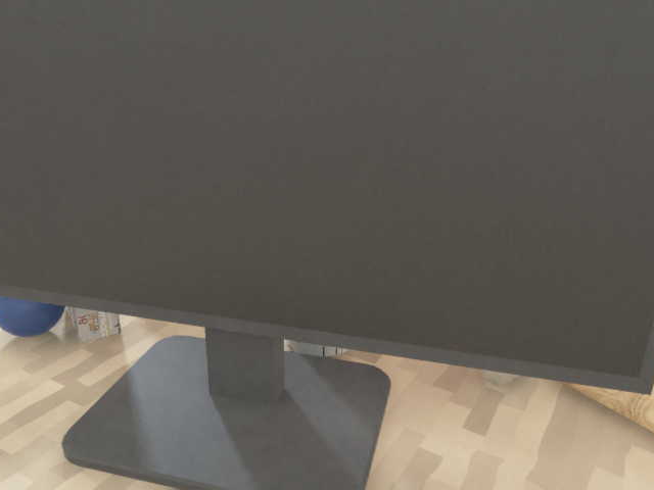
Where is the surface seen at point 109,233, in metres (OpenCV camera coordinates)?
(-0.158, -0.009, 0.423)

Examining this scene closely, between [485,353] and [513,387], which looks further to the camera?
[513,387]

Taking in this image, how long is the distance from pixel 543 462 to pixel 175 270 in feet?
0.966

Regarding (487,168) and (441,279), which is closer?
(487,168)

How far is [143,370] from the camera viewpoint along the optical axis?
0.497 m

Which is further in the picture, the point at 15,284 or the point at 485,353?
the point at 15,284

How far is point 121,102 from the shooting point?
1.259 ft

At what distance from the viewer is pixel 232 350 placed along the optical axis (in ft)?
1.465

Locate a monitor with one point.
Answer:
[312, 198]

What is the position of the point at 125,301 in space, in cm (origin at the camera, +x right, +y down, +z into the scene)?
(-15.3, 4.3, 44.3)

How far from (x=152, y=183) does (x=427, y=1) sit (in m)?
0.211

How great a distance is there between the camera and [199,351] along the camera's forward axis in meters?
0.525

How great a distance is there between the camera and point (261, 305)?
1.357ft

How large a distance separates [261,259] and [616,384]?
0.784ft

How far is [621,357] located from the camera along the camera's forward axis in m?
0.363

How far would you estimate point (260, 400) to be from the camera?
18.01 inches

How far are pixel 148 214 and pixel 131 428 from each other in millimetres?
158

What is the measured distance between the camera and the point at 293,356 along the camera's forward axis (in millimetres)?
521
